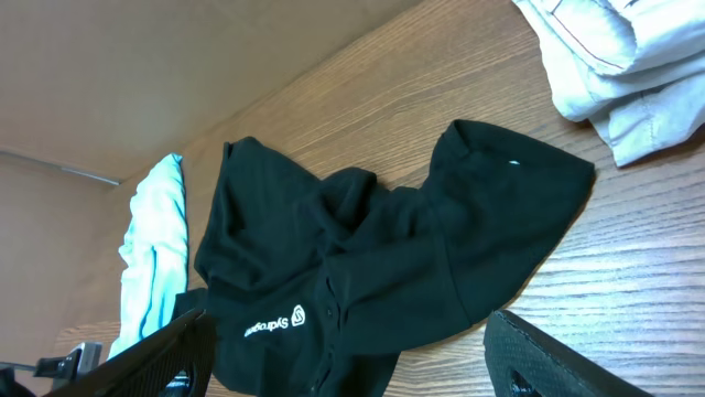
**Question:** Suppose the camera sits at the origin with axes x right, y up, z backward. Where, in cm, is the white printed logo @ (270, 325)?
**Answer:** -9.2, -15.0, -41.4

